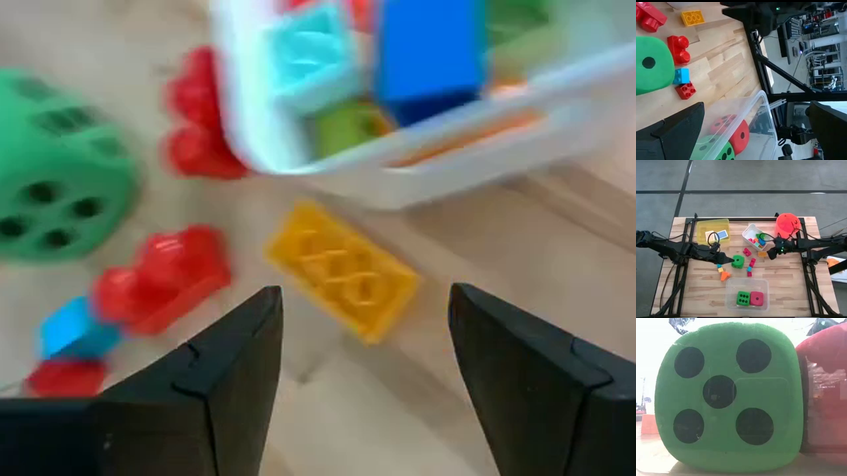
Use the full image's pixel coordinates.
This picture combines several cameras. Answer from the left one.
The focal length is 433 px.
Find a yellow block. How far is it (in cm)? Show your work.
Pixel: (344, 270)
Edge pixels: (283, 222), (402, 316)
Span in the image = √((402 − 283)² + (316 − 222)²) = 152 px
Physical span ≈ 6.5 cm
Depth = focal length × physical span ÷ span in the image = 433 × 6.5 ÷ 152 = 18.5 cm
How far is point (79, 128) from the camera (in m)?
0.234
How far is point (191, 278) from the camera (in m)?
0.204
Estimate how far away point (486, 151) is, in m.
0.138
